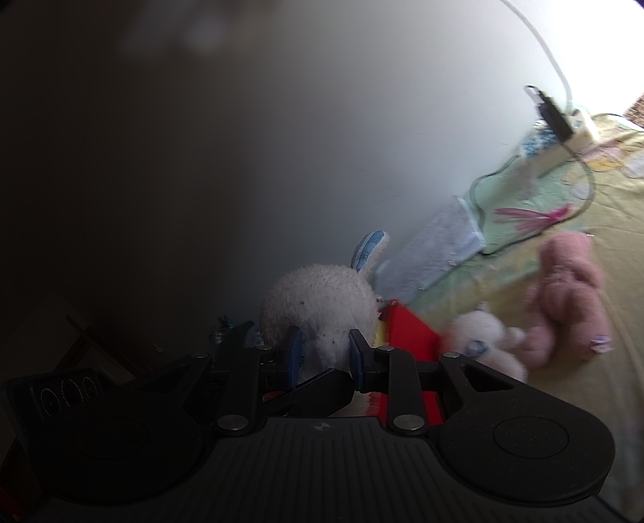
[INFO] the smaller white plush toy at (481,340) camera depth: 282 mm
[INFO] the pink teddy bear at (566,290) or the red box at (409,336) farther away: the red box
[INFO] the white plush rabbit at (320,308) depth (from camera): 144 mm
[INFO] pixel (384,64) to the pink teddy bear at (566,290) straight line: 550 mm
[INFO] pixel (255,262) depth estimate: 977 mm
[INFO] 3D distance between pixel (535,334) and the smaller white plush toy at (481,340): 61 mm
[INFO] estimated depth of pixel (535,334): 241 mm
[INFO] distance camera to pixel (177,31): 302 mm
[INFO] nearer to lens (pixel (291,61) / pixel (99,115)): pixel (291,61)
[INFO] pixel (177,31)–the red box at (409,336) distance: 524 mm
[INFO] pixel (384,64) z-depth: 529 mm
